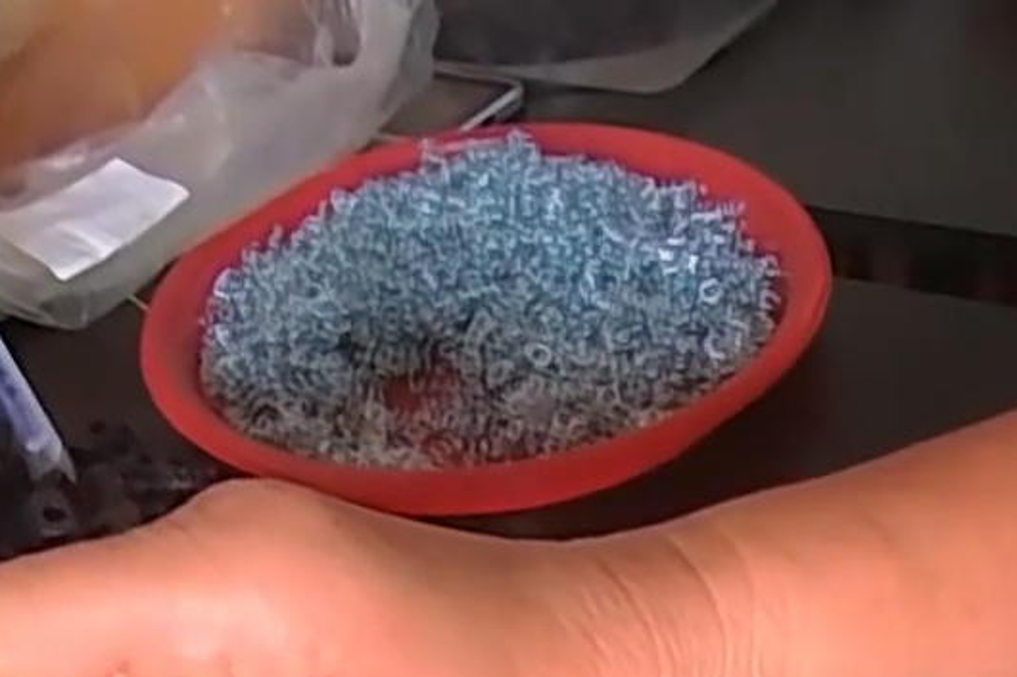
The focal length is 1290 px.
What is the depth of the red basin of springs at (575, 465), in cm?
46.0
